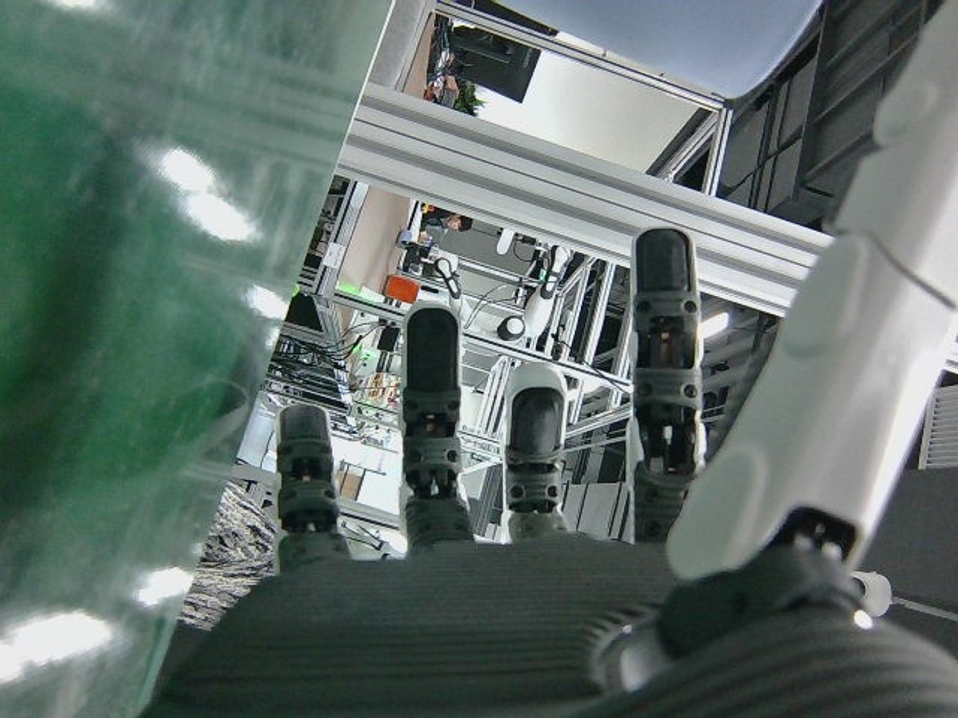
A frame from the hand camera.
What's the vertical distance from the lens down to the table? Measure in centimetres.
5.7 centimetres

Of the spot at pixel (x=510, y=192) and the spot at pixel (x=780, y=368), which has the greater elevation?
the spot at pixel (x=780, y=368)

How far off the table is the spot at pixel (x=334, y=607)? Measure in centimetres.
5.1 centimetres

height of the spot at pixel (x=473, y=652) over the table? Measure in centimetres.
7.9 centimetres

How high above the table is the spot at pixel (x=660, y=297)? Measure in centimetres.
11.1 centimetres

